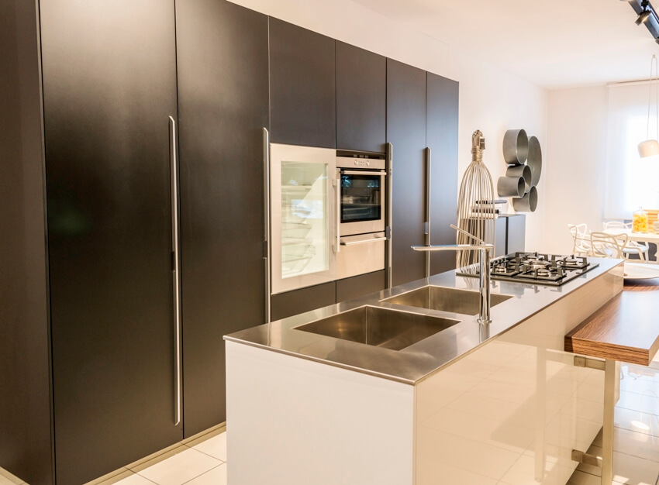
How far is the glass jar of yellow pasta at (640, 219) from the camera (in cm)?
641.0
